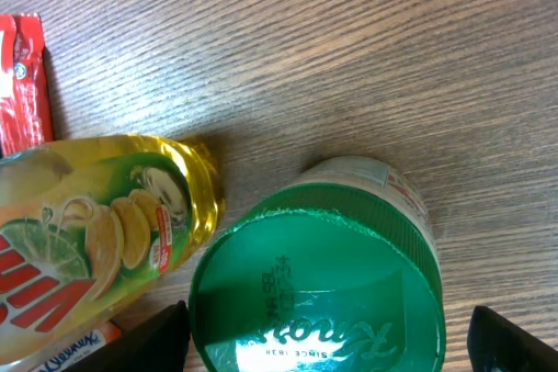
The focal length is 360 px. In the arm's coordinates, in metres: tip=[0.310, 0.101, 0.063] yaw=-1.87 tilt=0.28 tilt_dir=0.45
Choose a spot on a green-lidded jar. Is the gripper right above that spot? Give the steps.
Green-lidded jar: at (315, 308)
Where the gripper would land: (327, 323)
Gap right in the image ≈ -0.002 m
Gap up in the image ≈ 0.009 m
Image right, in the arm's axes = (cos(yaw), sin(yaw)) = (cos(-1.87), sin(-1.87)) = (-0.295, -0.956)
Image up, in the arm's axes = (-sin(yaw), cos(yaw)) = (0.956, -0.295)
Move = gap right × image right + gap up × image up = -0.002 × (-0.295, -0.956) + 0.009 × (0.956, -0.295) = (0.009, -0.001) m
New position = tip + move = (0.310, 0.101) + (0.009, -0.001) = (0.319, 0.100) m
Length of the move = √(0.009² + (-0.001)²) = 0.009 m
Lined up (within 0.02 m)? 0.009 < 0.02, so yes
